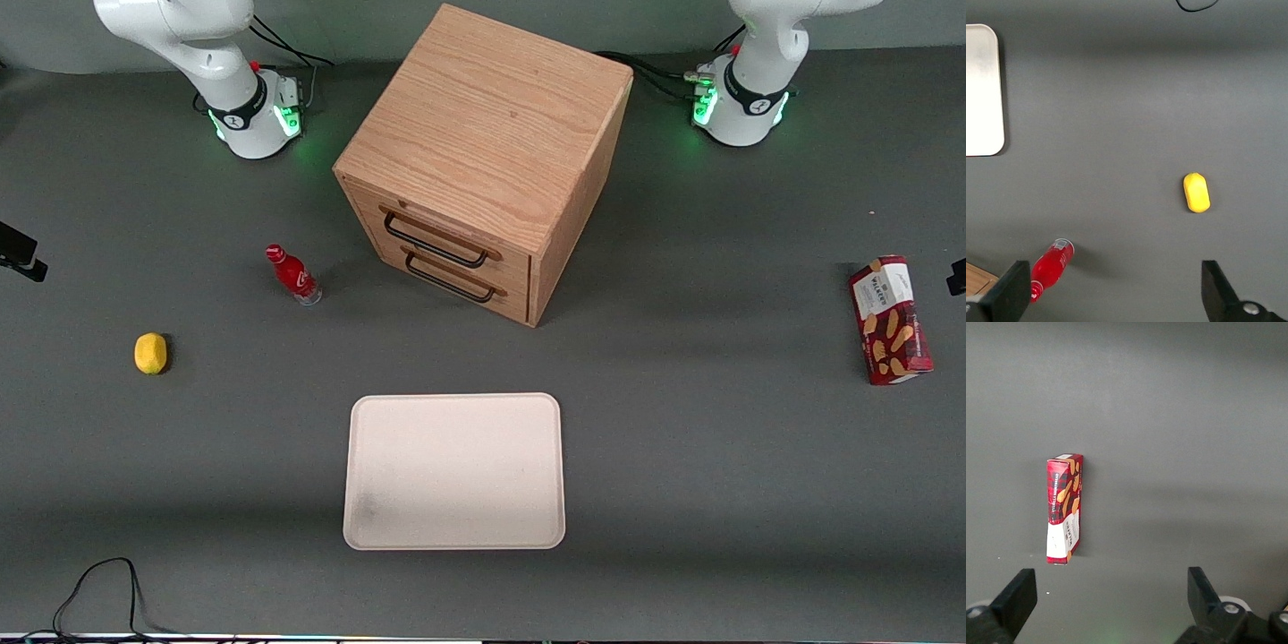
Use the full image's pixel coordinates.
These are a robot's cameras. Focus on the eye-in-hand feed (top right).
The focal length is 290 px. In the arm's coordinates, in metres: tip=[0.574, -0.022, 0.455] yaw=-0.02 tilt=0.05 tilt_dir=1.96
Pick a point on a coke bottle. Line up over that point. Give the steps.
Coke bottle: at (1051, 267)
Spot straight below the gripper: (1131, 172)
Error right in the picture: about -0.146 m
Error up in the picture: about -0.154 m
Picture right, in the arm's axes = (cos(yaw), sin(yaw)) = (cos(-0.02), sin(-0.02)) = (1.000, -0.020)
Picture up, in the arm's axes = (-sin(yaw), cos(yaw)) = (0.020, 1.000)
Move = error right * picture right + error up * picture up = -0.146 * (1.000, -0.020) + (-0.154) * (0.020, 1.000) = (-0.149, -0.151) m
Goal = tip + move = (0.574, -0.022) + (-0.149, -0.151) = (0.425, -0.173) m
Distance to move = sqrt((-0.149)^2 + (-0.151)^2) = 0.212 m
Lined up to begin with (within 0.02 m)? 0.212 >= 0.02, so no
